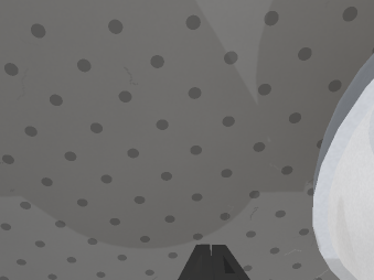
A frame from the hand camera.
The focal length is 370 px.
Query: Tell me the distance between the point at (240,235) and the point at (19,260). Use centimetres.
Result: 7.7 centimetres
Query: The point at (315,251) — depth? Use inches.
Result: 5.1 inches
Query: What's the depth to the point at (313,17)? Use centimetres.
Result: 8.5 centimetres
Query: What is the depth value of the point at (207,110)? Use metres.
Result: 0.097 metres
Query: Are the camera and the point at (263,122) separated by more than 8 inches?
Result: No
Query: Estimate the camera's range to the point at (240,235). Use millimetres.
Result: 124 millimetres
